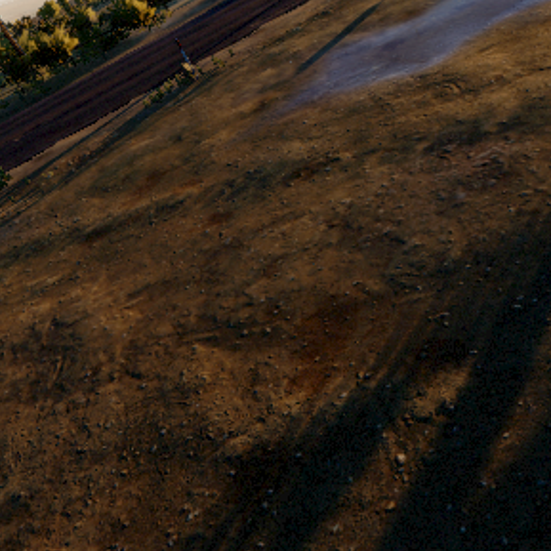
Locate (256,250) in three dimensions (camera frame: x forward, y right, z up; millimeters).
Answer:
(8384, -197, 372)

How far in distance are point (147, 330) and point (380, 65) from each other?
7.21 metres

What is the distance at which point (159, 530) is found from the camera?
556 centimetres

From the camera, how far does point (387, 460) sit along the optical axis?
16.0 feet

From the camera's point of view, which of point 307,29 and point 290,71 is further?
point 307,29

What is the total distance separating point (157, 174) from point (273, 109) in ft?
8.85

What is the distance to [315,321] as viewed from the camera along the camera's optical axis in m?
6.66

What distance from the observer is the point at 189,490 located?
573 centimetres

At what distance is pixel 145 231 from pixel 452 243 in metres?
5.82

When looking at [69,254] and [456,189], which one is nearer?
[456,189]

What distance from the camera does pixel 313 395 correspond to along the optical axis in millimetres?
5806

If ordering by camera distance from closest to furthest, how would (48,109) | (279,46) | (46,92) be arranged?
(279,46)
(48,109)
(46,92)

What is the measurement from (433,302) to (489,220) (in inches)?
49.6

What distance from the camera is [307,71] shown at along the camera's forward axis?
13.6 metres

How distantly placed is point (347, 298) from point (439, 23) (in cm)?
844

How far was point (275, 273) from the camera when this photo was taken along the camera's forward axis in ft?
25.3

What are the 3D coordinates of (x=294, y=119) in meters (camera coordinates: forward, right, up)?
(11.66, 0.43, 3.06)

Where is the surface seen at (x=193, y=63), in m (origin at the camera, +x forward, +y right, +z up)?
(18.58, -2.35, 6.47)

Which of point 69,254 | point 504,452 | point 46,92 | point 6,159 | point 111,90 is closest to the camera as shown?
point 504,452

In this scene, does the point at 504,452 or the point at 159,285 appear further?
the point at 159,285

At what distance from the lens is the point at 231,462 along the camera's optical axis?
5.71 metres

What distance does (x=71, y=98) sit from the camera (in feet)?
74.9

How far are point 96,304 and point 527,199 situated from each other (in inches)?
243
